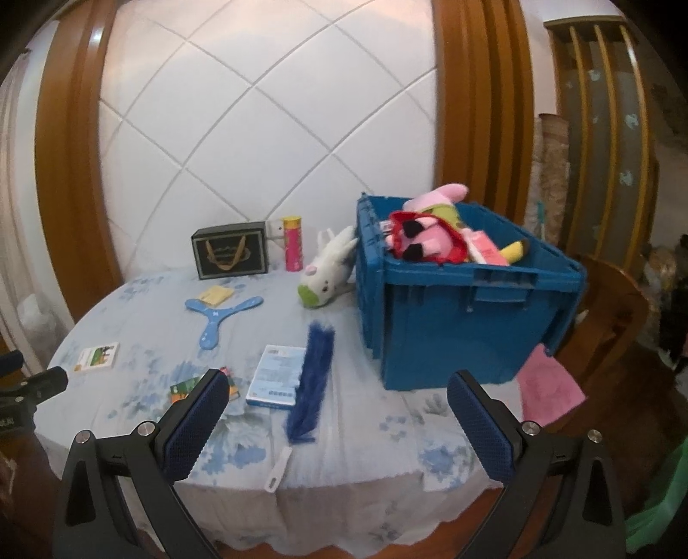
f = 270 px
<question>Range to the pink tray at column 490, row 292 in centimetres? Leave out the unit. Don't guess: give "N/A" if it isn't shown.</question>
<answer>N/A</answer>
<question>Is a feather duster in the frame?</question>
<answer>yep</answer>
<question>Locate the crate and estimate the distance from the camera (centimetres). Don't guess: give "N/A" if it isn't shown.</question>
<answer>column 465, row 318, 39.7cm</answer>
<question>Looking at this photo, what's the depth of the white booklet at column 277, row 374 in centimetres? Leave out the unit. Don't guess: give "N/A" if it isn't shown.</question>
<answer>52.8</answer>
